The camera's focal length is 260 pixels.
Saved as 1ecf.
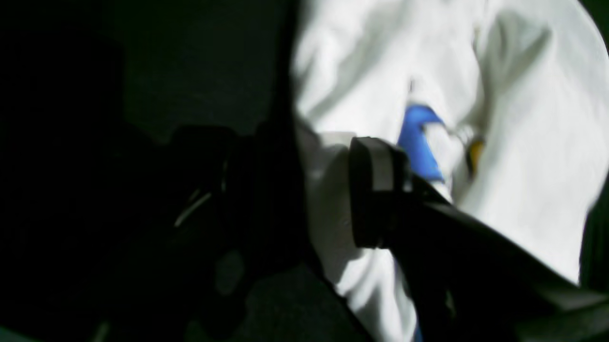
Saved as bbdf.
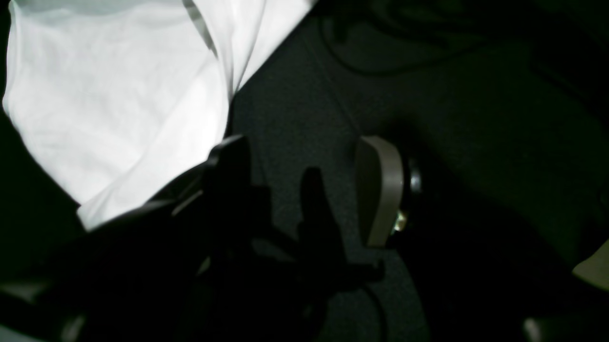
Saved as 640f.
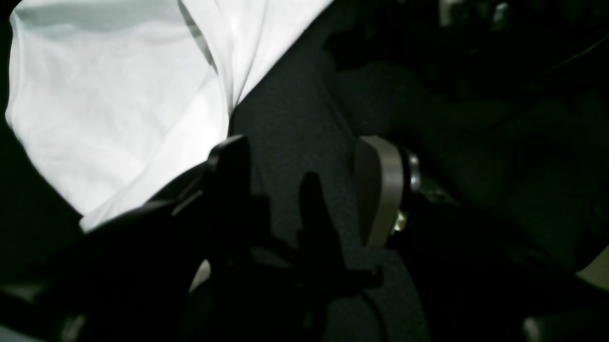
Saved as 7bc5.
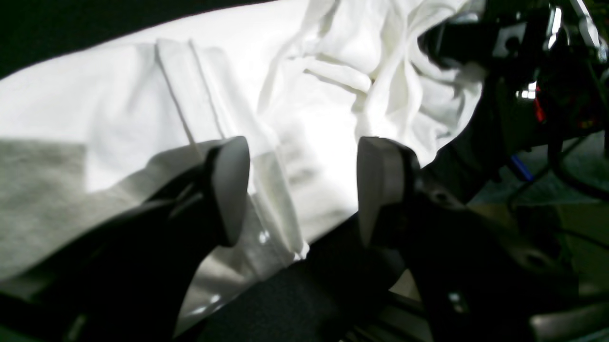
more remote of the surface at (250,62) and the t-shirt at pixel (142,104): The surface at (250,62).
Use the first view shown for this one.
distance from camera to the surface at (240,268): 116 millimeters.
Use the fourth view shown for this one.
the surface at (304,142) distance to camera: 172 millimeters.
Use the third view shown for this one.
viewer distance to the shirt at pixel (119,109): 240 millimeters.
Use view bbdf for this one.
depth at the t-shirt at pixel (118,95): 234 millimeters.
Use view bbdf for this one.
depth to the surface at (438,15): 234 millimeters.
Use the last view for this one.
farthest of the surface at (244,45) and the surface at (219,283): The surface at (244,45).
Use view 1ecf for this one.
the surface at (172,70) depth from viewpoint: 113 millimeters.
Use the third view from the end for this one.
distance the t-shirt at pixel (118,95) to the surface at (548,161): 368 millimeters.
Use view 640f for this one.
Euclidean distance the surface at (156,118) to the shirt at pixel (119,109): 39 millimeters.
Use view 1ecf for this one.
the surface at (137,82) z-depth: 107 millimeters.
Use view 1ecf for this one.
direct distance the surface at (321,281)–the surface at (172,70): 123 millimeters.
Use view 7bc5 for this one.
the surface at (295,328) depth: 181 millimeters.
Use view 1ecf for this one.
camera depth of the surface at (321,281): 135 millimeters.
